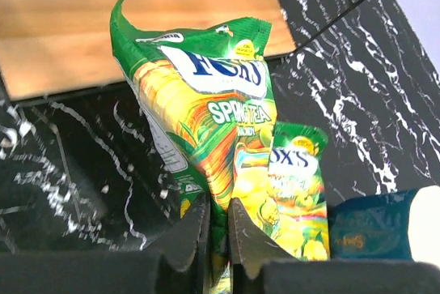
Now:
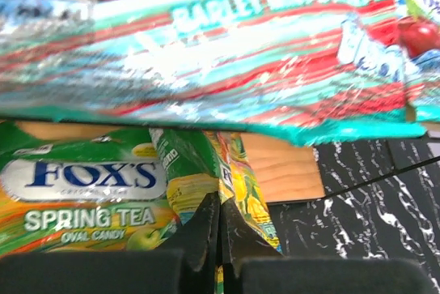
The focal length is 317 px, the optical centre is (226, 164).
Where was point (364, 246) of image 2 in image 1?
[336, 91]
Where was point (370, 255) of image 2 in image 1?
[341, 98]
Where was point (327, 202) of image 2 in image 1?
[299, 56]
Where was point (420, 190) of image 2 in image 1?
[385, 38]
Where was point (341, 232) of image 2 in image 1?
[315, 81]
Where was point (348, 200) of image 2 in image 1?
[318, 53]
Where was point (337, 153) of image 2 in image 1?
[304, 11]
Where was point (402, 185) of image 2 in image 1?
[368, 35]
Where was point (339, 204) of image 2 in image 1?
[310, 57]
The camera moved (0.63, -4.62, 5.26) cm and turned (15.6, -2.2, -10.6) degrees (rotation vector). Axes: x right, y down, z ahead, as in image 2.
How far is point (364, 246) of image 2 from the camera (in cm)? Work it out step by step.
In image 1: (336, 91)
Lens distortion: small
With the camera's turn undone = (336, 91) rotated by (-15.6, 2.2, 10.6) degrees = (352, 200)
Disparity in y = 200 - 246 = -46 px
Pixels from centre = 200 - 164 = 36 px
Depth = (focal length * move down - pixels from centre * move ahead) / disparity = (317 * (-4.62) - 36 * 5.26) / (-46) = (-1464.54 - 189.36) / (-46) = -1653.9 / (-46) = 36.0 cm
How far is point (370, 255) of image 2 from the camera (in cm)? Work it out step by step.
In image 1: (341, 98)
Lens distortion: small
With the camera's turn undone = (341, 98) rotated by (-15.6, 2.2, 10.6) degrees = (356, 208)
Disparity in y = 208 - 255 = -47 px
Pixels from centre = 208 - 164 = 44 px
Depth = (focal length * move down - pixels from centre * move ahead) / disparity = (317 * (-4.62) - 44 * 5.26) / (-47) = (-1464.54 - 231.44) / (-47) = -1695.98 / (-47) = 36.1 cm
